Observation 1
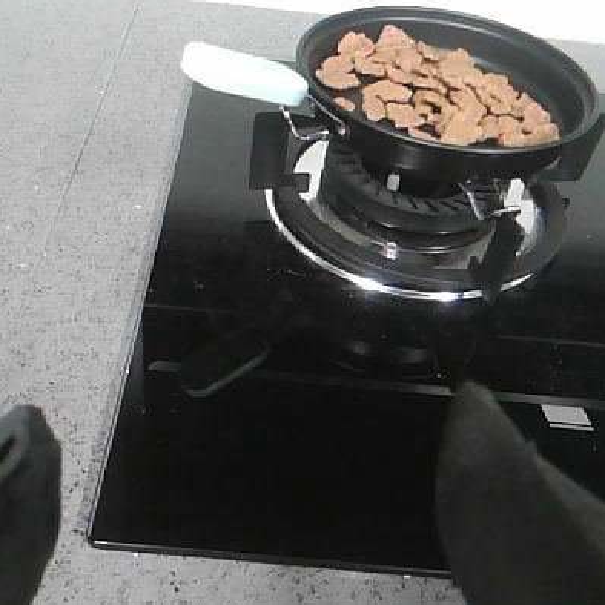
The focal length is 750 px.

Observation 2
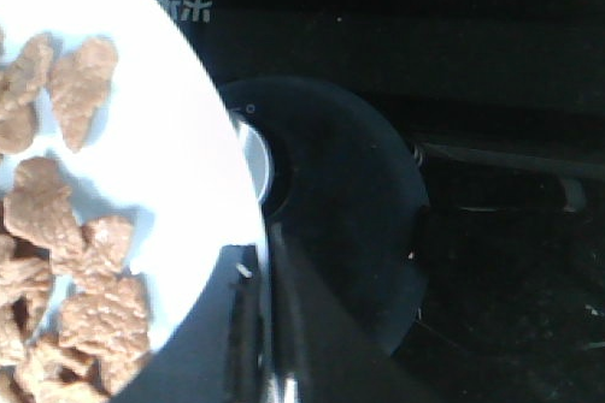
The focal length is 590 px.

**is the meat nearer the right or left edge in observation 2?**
Left

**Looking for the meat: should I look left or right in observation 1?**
Right

